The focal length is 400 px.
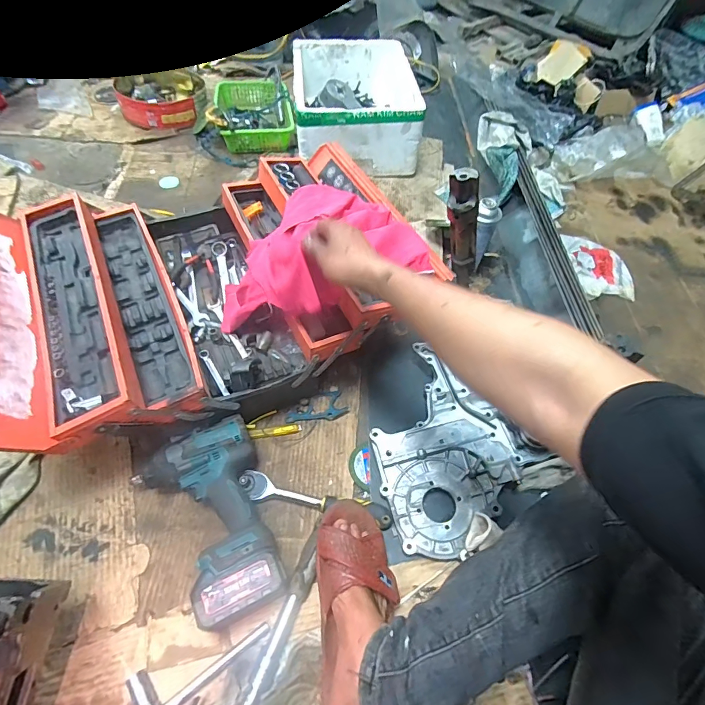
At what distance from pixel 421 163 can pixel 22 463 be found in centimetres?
114.1

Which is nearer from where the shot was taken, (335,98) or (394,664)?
(394,664)

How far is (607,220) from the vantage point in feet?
3.678

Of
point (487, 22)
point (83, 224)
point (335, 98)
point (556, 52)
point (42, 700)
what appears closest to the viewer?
point (42, 700)

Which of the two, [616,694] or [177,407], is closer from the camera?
[616,694]

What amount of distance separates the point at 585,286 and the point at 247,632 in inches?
37.96

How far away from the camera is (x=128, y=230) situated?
31.34 inches

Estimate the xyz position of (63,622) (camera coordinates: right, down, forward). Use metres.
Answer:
(-0.376, 0.352, 0.525)

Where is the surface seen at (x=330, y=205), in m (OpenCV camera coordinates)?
(-0.041, -0.269, 0.740)

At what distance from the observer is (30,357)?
572mm

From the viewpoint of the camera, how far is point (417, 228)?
1.017 metres

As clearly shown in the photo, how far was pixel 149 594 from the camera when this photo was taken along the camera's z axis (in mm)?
554

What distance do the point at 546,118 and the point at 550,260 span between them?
0.719m

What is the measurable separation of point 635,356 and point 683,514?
276 mm

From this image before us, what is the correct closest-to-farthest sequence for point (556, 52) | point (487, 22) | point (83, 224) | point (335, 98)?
point (83, 224), point (335, 98), point (556, 52), point (487, 22)

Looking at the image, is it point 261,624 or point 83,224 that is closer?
point 261,624

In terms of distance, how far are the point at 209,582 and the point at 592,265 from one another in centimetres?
104.5

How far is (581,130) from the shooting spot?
127.5 cm

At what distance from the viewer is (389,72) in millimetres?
1118

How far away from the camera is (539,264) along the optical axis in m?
0.903

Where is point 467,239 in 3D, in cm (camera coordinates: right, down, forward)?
(18.7, -18.3, 65.5)

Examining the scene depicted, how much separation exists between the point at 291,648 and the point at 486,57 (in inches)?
81.00

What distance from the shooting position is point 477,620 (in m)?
0.408
